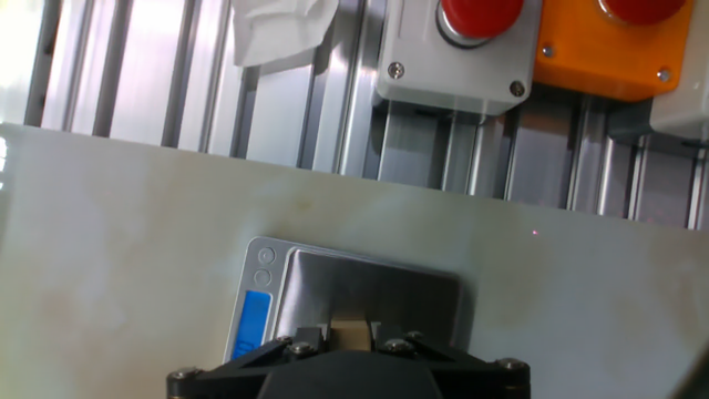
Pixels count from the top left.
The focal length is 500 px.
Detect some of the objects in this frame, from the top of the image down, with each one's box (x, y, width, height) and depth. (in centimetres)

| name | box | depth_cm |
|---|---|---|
| white paper piece | [232, 0, 106, 66] | 28.4 |
| orange emergency stop box | [534, 0, 157, 102] | 23.9 |
| silver digital scale | [224, 237, 248, 125] | 27.8 |

